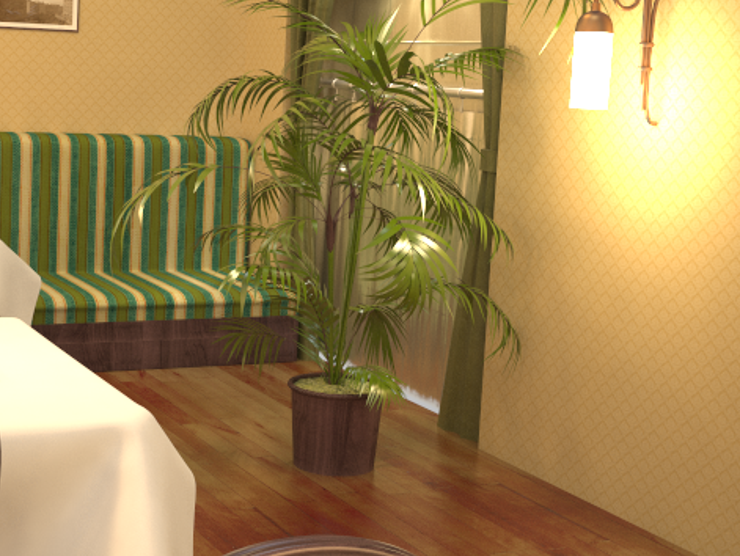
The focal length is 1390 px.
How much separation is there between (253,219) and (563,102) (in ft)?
8.60

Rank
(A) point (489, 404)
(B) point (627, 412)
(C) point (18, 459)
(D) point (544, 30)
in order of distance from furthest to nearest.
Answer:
(A) point (489, 404), (D) point (544, 30), (B) point (627, 412), (C) point (18, 459)

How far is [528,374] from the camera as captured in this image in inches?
200

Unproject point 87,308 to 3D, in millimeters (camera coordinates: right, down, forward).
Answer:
(-1255, 137, 6117)

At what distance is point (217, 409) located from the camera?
224 inches

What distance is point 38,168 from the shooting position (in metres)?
6.55

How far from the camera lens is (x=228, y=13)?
7.09 metres

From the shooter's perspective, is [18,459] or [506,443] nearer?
[18,459]

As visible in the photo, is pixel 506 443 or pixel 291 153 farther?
pixel 506 443

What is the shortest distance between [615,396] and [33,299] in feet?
6.78

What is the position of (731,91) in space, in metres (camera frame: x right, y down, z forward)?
(1.05, -0.54, 4.16)

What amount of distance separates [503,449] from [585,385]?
561mm

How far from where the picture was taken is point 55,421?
8.24 ft

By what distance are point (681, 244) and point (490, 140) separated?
1107 mm

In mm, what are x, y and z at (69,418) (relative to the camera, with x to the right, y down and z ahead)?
(-551, 259, 2535)

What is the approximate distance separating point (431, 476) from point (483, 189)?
1131mm

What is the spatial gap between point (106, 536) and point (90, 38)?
470 centimetres

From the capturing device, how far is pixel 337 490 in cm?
472

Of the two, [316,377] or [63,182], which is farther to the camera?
[63,182]

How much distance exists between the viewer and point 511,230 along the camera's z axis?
16.9 ft

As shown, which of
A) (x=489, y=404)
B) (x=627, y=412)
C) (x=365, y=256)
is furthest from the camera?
(x=365, y=256)

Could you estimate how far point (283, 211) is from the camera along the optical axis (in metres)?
6.90

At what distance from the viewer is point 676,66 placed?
436 cm
